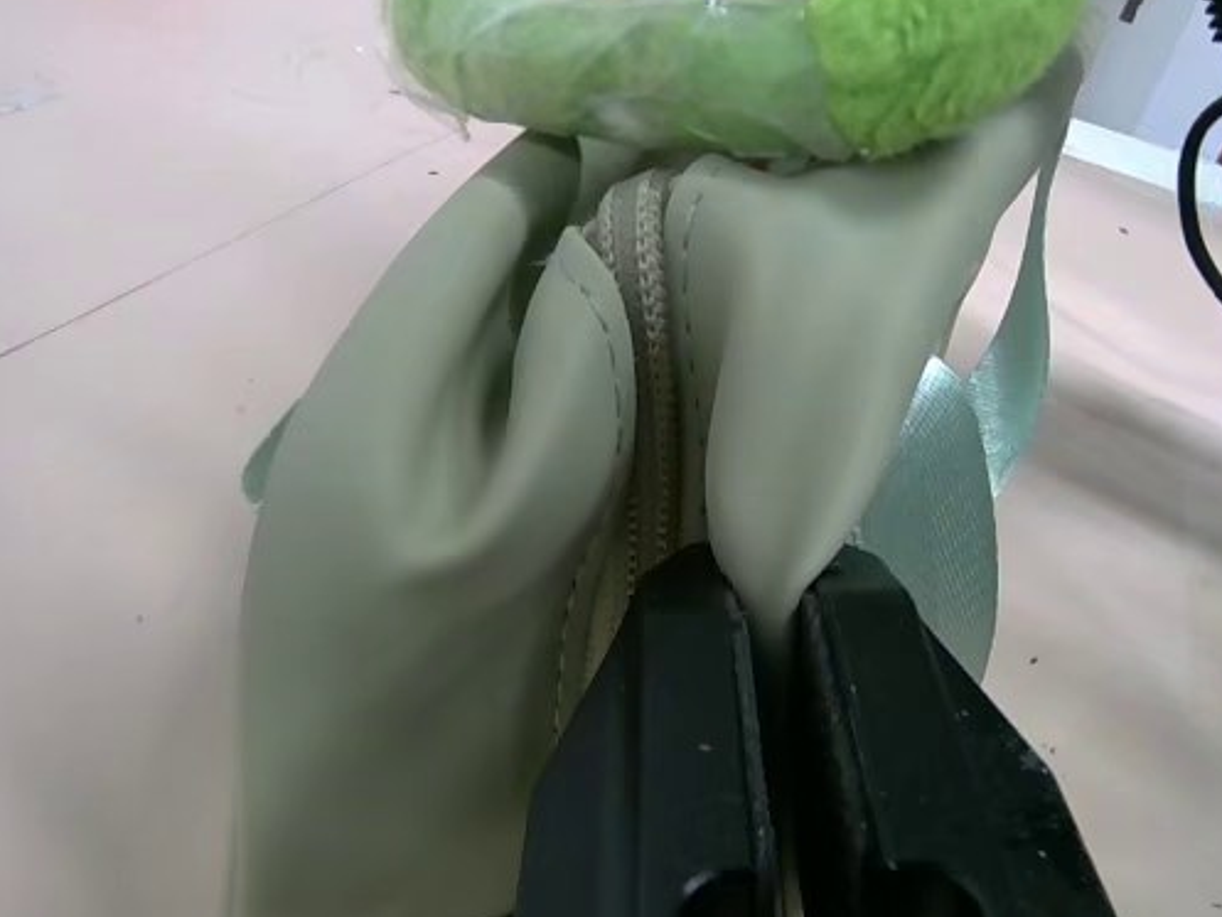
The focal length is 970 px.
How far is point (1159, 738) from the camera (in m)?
0.261
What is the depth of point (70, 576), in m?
0.226
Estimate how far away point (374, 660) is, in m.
0.088
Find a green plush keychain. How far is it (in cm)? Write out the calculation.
Position in the image: (623, 35)
Edges: (394, 43), (1065, 43)
Apparent size = 1065 - 394 = 671 px
Actual size ~ 7.3 cm
Distance from the camera = focal length * actual size / apparent size = 970 * 7.3 / 671 = 10.6 cm
